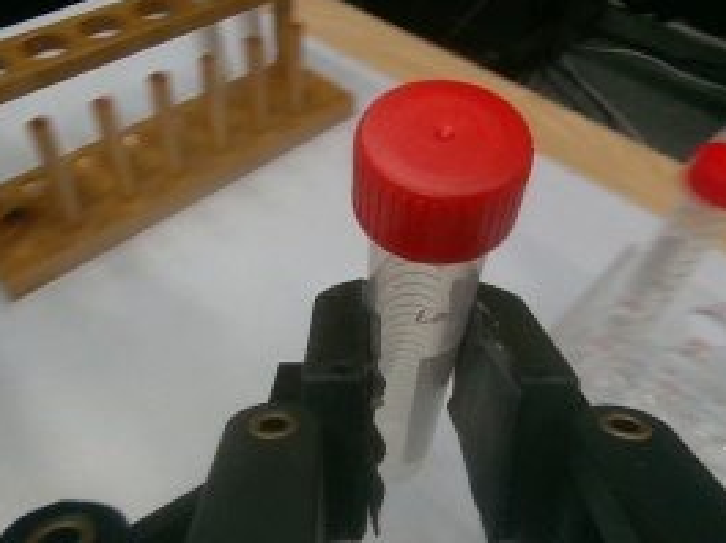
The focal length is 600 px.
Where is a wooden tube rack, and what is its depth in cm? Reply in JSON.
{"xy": [39, 223], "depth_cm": 30.0}
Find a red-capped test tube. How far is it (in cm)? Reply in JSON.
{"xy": [442, 160], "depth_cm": 6.0}
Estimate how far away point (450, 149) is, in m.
0.060
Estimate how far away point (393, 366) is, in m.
0.089
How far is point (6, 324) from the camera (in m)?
0.277
